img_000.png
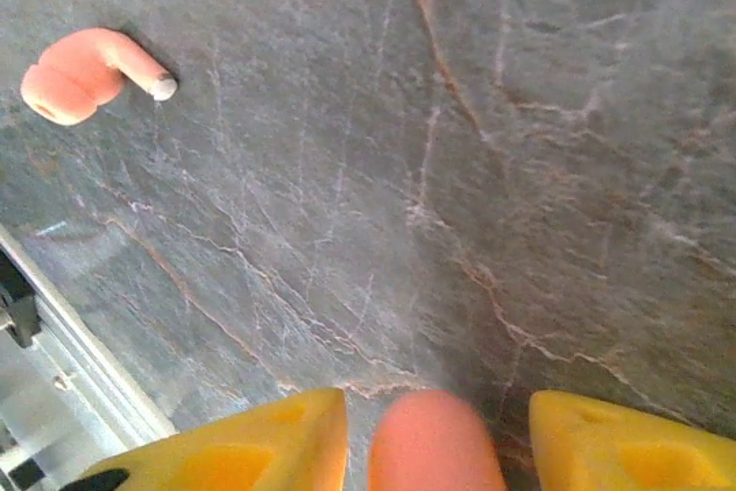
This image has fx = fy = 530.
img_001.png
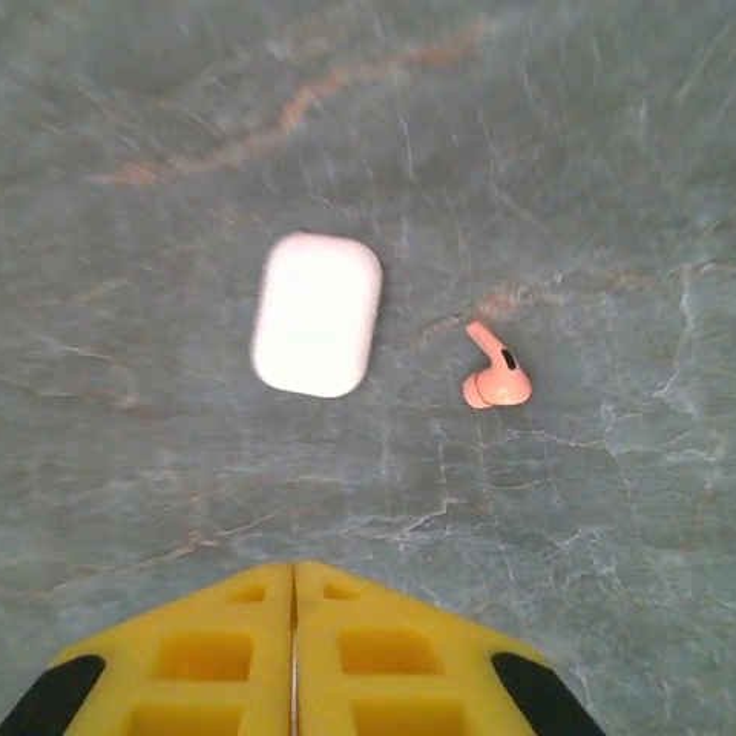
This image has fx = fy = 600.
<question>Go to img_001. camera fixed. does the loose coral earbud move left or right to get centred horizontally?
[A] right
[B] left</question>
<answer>B</answer>
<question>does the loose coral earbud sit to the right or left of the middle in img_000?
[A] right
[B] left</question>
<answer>B</answer>
